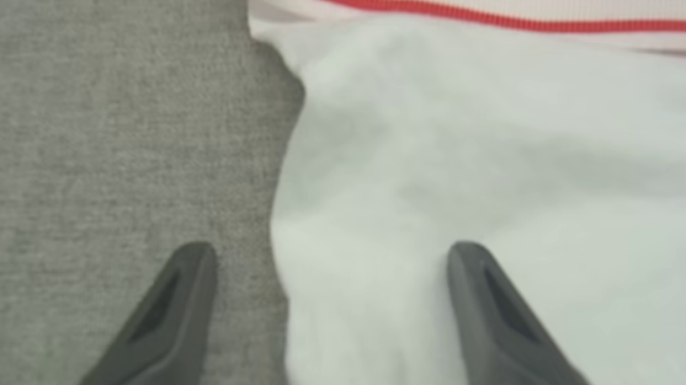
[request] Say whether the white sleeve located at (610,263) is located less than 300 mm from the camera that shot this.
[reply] yes
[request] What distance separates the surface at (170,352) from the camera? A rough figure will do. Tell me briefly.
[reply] Around 78 mm.
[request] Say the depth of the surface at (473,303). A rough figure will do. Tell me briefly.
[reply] Somewhere near 89 mm.
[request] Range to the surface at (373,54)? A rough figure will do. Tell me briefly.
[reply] Close to 119 mm.
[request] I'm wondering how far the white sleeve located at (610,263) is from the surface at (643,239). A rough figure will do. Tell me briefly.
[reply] Around 9 mm, point to point.
